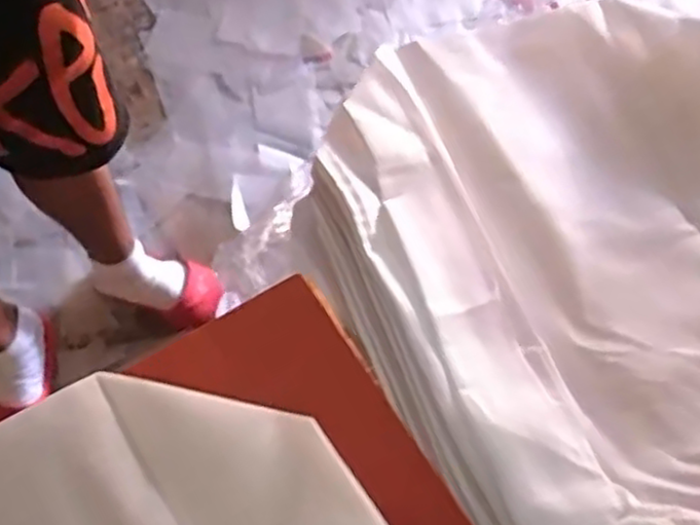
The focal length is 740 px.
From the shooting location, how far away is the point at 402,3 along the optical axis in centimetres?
157.0

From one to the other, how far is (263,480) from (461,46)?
50.5 centimetres

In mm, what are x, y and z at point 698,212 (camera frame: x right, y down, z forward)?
(275, -39, 646)

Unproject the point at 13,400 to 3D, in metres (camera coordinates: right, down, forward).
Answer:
(-0.512, 0.209, 1.050)

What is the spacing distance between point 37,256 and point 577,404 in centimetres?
98.4

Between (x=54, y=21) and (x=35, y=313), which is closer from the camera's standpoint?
(x=54, y=21)

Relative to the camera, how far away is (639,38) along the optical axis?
2.281ft

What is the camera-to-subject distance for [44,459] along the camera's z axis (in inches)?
10.06

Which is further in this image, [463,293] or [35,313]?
[35,313]

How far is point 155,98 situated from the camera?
1.387 m

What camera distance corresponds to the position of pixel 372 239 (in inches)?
21.94

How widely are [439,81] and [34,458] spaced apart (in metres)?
0.497

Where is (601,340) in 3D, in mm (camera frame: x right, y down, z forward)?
(178, 58, 568)

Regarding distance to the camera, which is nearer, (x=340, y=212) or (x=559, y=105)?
(x=340, y=212)

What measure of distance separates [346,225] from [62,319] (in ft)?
2.616

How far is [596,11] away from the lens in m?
0.701

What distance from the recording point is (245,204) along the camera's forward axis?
1.310 m

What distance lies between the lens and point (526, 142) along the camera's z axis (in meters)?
0.644

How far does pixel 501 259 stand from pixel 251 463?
348mm

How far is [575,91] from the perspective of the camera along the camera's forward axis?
685 mm

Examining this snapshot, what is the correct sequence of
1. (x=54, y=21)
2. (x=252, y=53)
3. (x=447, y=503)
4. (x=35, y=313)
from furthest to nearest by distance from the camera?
(x=252, y=53) > (x=35, y=313) > (x=54, y=21) > (x=447, y=503)

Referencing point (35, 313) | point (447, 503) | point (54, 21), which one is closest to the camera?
point (447, 503)

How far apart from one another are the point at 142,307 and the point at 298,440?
3.192 feet
